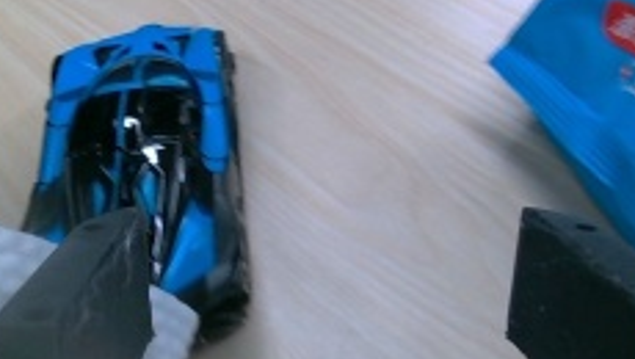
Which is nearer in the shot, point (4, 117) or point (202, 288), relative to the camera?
point (202, 288)

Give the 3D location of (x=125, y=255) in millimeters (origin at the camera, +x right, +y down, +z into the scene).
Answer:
(-27, 11, 83)

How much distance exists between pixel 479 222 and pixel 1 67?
0.215 metres

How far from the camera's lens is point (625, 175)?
0.165 meters

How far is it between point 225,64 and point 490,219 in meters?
0.106

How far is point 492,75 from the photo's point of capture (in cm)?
23.7

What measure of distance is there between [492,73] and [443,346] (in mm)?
118

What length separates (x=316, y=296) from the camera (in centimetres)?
17.8

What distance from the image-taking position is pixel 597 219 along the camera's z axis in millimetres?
190

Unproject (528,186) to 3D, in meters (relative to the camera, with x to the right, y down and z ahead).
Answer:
(0.068, 0.002, 0.201)

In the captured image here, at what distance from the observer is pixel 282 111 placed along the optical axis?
231mm

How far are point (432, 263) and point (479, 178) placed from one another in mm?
38

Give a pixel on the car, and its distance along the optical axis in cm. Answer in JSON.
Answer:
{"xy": [150, 158], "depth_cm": 17.7}

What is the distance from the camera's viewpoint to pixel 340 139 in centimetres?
22.0

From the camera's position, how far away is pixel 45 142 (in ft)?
0.632

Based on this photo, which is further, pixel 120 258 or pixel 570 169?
pixel 570 169

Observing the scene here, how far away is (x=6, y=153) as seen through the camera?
0.742ft

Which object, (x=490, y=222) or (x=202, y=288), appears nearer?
(x=202, y=288)
